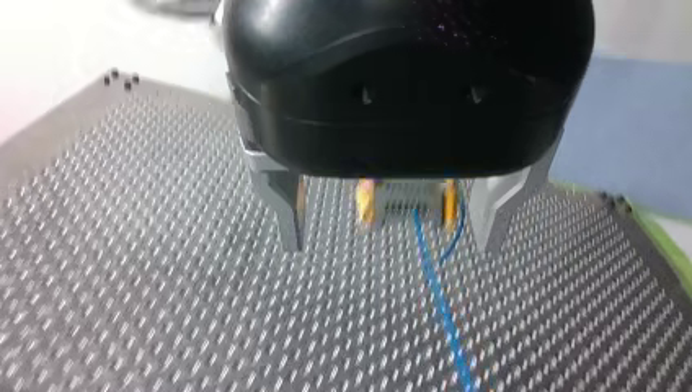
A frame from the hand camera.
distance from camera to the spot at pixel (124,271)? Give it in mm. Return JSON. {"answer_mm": 419}
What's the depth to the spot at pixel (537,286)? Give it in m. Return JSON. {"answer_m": 0.543}
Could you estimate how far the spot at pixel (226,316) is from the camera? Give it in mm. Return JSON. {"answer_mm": 406}
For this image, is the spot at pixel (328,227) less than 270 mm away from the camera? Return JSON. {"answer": false}
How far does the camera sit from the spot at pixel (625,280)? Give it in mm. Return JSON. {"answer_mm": 600}
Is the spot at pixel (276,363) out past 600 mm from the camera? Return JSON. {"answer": false}
